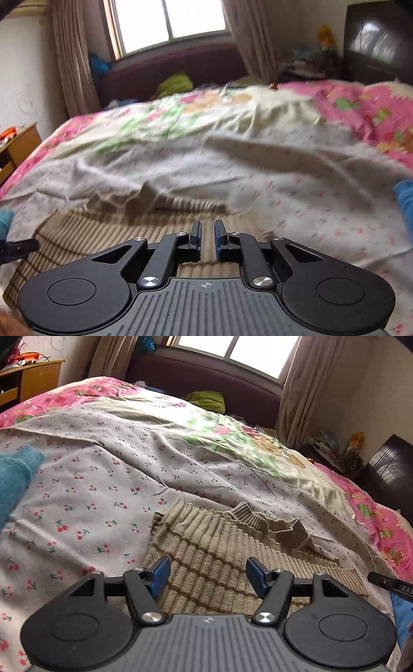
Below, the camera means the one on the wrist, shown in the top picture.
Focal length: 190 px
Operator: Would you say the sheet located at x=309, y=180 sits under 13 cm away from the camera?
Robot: no
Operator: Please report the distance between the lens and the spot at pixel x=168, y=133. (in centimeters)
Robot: 50.7 cm from the camera.
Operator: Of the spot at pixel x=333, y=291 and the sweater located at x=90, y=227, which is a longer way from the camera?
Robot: The sweater located at x=90, y=227 is farther.
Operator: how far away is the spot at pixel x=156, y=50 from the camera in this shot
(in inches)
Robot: About 68.5 in.
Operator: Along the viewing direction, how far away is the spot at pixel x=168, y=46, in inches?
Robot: 67.5 in.
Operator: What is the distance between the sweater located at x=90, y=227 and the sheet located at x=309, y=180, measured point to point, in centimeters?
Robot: About 36.0 cm, straight-line.
